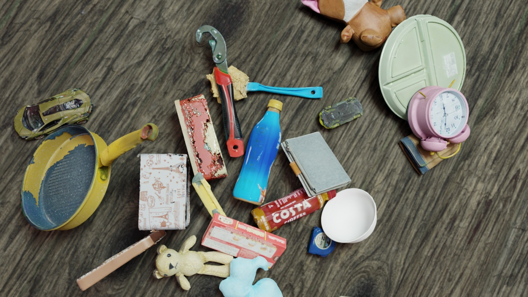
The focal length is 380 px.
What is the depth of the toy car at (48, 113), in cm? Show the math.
Opposite edges: (14, 127), (91, 101)
Actual size ~ 16.2 cm
Apparent size = sqrt((91 - 14)**2 + (127 - 101)**2) = 81 px
Depth = focal length * actual size / apparent size = 380 * 16.2 / 81 = 76.0 cm
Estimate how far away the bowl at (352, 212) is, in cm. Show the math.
Opposite edges: (320, 216), (376, 216)
Actual size ~ 11.5 cm
Apparent size = 376 - 320 = 56 px
Depth = focal length * actual size / apparent size = 380 * 11.5 / 56 = 78.0 cm
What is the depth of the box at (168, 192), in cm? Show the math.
Opposite edges: (154, 153), (85, 289)
Actual size ~ 27.6 cm
Apparent size = sqrt((154 - 85)**2 + (289 - 153)**2) = 153 px
Depth = focal length * actual size / apparent size = 380 * 27.6 / 153 = 68.5 cm
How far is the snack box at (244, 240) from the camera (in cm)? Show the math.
Opposite edges: (207, 228), (281, 255)
Actual size ~ 15.5 cm
Apparent size = sqrt((281 - 207)**2 + (255 - 228)**2) = 79 px
Depth = focal length * actual size / apparent size = 380 * 15.5 / 79 = 74.6 cm
